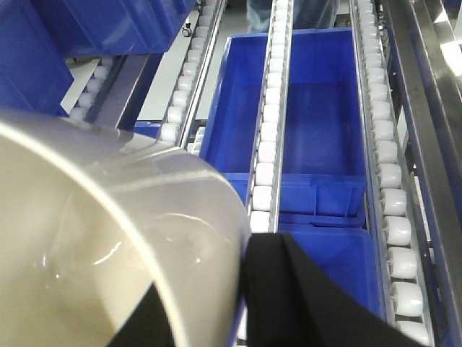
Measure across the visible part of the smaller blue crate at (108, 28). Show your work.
Actual size ≈ 21.0 cm
Edge pixels: (48, 28), (180, 28)
Size in the image = 180 - 48 = 132 px
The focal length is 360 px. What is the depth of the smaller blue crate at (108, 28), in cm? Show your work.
Distance = focal length · actual size / size in the image = 360 · 21.0 / 132 = 57.3 cm
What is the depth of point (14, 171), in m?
0.13
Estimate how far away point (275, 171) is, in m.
0.47
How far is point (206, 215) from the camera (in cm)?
9.2
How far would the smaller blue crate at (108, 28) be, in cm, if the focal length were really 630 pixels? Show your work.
Distance = focal length · actual size / size in the image = 630 · 21.0 / 132 = 100.2 cm
